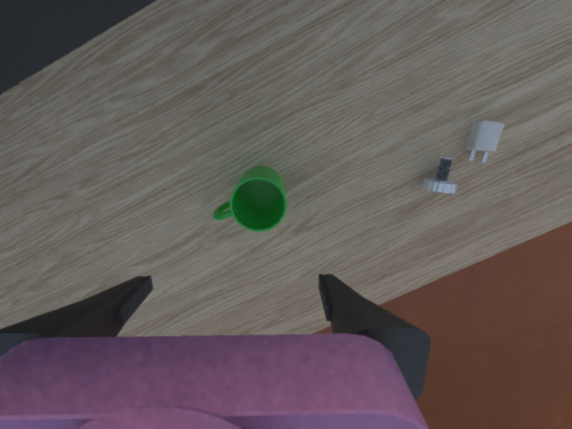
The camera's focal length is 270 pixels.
> is the plug at x=483, y=138 further away than 300 millimetres from cam
Write 1 for yes and 0 for no.
1
> I'm trying to figure out if the point at x=404, y=242 or the bolt at x=441, y=178 is closer to the camera. Which? Reply in plain English.
The bolt at x=441, y=178 is closer.
> Of the point at x=345, y=264 and the point at x=277, y=33, which lies nearer to the camera? Reply in plain English.
The point at x=277, y=33 is closest.
> What's the z-distance of the mug at x=256, y=200 from the camera? Reply in plain English.
Its depth is about 451 millimetres.
> Estimate the camera's range to the point at x=148, y=266. Reply in plain English.
That's 484 millimetres.
> Could you estimate how far the point at x=462, y=34 is from the camera? Reply in plain English.
Estimated at 393 millimetres.
> What depth does the camera see the point at x=464, y=230 at? Reply in plain English.
491 millimetres from the camera.
